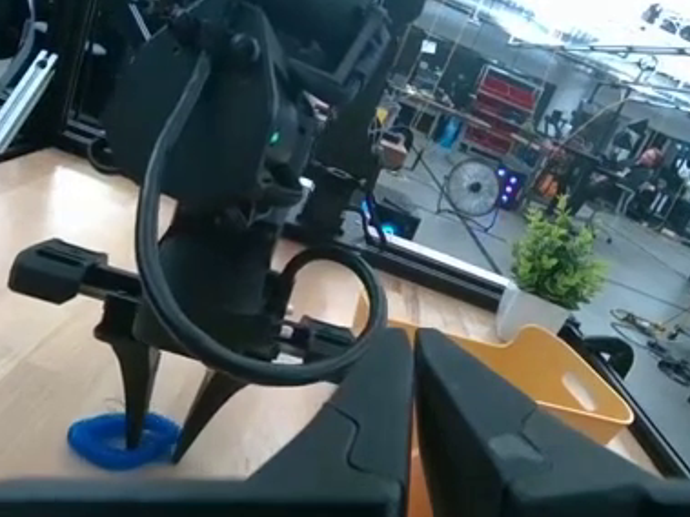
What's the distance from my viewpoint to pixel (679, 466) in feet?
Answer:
It's roughly 2ft from the lens.
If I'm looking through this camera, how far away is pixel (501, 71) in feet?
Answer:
About 15ft.
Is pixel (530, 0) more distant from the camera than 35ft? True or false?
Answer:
false
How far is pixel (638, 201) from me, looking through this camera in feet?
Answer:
15ft, roughly.
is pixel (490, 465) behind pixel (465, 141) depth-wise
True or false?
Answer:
false
